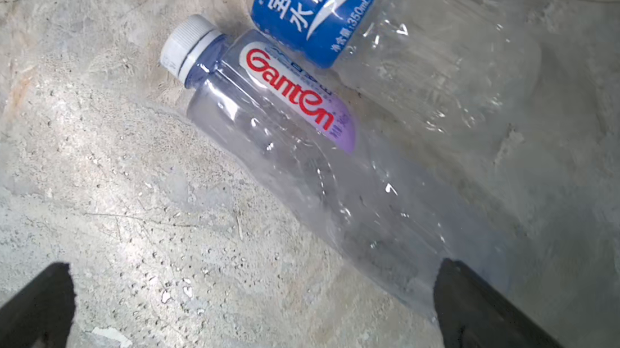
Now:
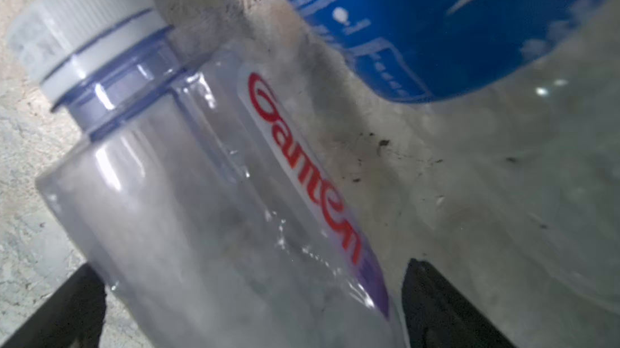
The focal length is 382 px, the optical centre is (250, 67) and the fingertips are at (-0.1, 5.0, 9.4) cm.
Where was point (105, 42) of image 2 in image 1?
[199, 45]
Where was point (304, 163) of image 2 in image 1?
[287, 85]
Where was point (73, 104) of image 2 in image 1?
[193, 75]
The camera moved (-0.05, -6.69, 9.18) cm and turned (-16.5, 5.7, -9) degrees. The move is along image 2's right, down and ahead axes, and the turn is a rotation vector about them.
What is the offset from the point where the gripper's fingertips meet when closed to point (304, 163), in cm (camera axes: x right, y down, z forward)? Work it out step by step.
Same point in image 1: (287, 85)
Lens distortion: small
With the camera's turn undone = (287, 85) rotated by (16.5, -5.7, 9) degrees = (255, -24)
Shift in y = -24 - 163 = -187 px
Pixels from centre = -24 - 67 = -91 px
Depth = (focal length · move down - pixels from centre · move ahead) / shift = (382 · (-6.69) - (-91) · 9.18) / (-187) = (-2555.58 - (-835.38)) / (-187) = -1720.2 / (-187) = 9.2 cm
Right of the camera = (x - centre x) · depth / focal length = (304 - 250) · 9.2 / 382 = 1.3 cm
Down from the camera = (y - centre y) · depth / focal length = (163 - 67) · 9.2 / 382 = 2.3 cm
From the fingertips = (right, down, depth) - fingertips = (1.3, 2.3, 9.2) - (-0.1, 5.0, 9.4) = (1.4, -2.7, -0.2) cm
Would the fingertips close on that exact spot? no
